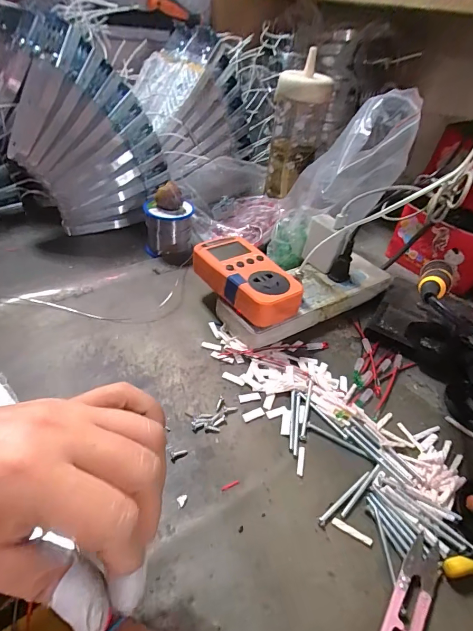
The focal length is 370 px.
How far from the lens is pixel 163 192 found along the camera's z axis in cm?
47.9

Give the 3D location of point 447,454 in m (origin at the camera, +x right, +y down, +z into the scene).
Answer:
(0.182, 0.120, 0.321)

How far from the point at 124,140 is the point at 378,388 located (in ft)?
1.412

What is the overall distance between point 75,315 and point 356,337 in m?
0.313

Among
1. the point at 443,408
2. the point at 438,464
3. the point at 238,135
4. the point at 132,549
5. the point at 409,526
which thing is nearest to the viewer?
the point at 132,549

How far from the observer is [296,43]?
1.870 feet

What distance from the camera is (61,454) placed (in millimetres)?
140

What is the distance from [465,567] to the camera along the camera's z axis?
245mm

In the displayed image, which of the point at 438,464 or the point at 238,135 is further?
the point at 238,135

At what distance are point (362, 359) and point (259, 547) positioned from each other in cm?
21.7

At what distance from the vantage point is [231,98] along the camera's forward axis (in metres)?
0.576

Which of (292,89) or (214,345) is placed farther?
(292,89)

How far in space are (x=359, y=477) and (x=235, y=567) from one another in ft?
0.387

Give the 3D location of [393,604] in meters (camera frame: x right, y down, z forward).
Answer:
(0.097, 0.179, 0.231)

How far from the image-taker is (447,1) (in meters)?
0.380

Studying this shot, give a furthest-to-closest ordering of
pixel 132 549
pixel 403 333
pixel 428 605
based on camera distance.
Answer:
pixel 403 333, pixel 428 605, pixel 132 549

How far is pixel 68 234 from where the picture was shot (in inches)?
20.88

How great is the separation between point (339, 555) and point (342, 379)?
159mm

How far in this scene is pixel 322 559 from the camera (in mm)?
253

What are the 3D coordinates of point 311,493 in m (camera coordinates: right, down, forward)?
(0.057, 0.136, 0.284)

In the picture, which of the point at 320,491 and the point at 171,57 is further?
the point at 171,57

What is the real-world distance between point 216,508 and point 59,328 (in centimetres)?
23.8

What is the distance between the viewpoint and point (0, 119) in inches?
18.89
